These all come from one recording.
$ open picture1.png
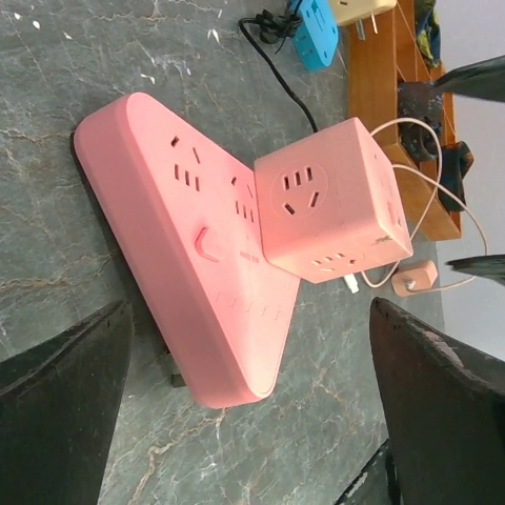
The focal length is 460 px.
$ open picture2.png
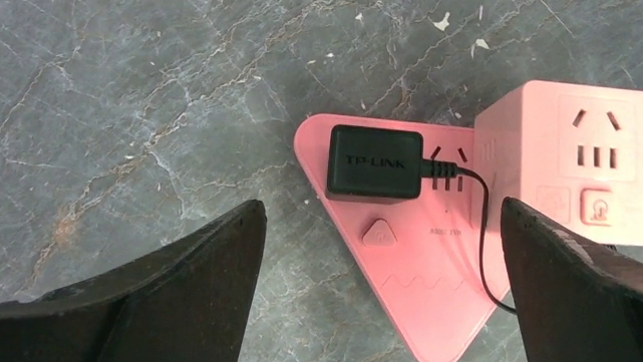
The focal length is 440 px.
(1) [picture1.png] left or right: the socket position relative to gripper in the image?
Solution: left
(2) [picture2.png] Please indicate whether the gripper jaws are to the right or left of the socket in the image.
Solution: left
